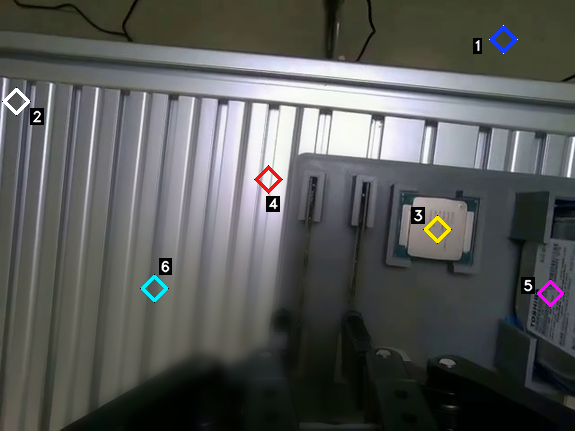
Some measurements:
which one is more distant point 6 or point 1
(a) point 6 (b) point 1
b
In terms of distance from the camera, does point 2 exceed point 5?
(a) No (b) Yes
b
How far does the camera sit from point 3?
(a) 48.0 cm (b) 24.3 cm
b
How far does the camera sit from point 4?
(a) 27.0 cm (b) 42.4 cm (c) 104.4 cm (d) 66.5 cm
a
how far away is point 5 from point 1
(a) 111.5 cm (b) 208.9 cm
a
